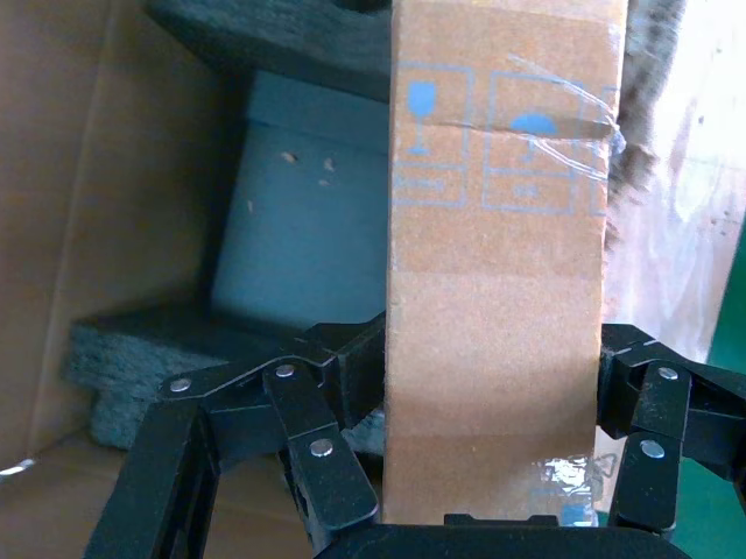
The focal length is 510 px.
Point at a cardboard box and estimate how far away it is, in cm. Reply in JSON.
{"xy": [502, 131], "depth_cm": 11.6}
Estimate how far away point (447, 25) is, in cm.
11.4
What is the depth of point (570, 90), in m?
0.117
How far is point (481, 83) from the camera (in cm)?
11.5
